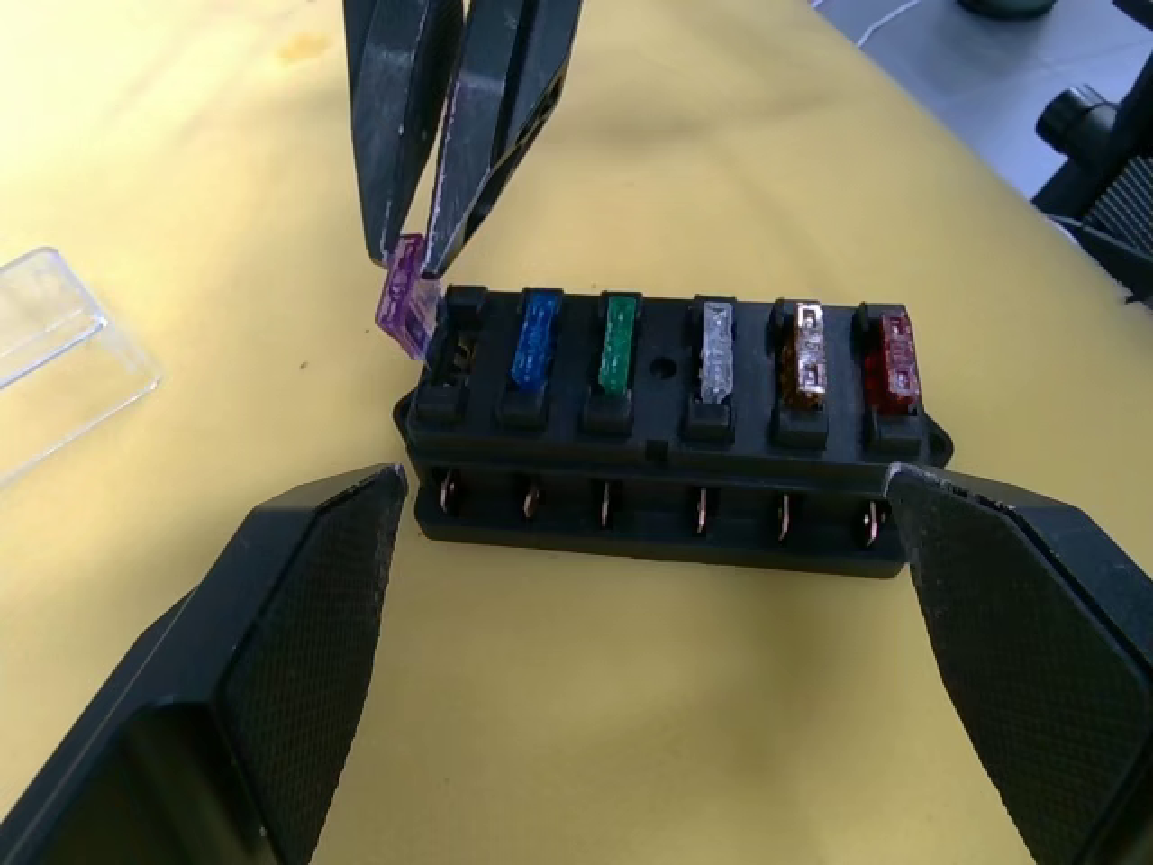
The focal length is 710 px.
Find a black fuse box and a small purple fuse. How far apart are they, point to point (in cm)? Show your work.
Black fuse box: at (759, 478), depth ≈ 12.0 cm
Small purple fuse: at (406, 314), depth ≈ 11.8 cm
Gap across the image ≈ 6.5 cm
Depth gap = 12.0 − 11.8 = 0.2 cm
Total distance = √(gap across the image² + depth gap²) = √(6.5² + 0.2²) = 6.5 cm
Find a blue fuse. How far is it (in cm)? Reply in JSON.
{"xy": [543, 305], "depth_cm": 13.1}
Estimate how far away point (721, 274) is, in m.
0.18
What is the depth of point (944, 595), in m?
0.09
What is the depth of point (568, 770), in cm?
11.6
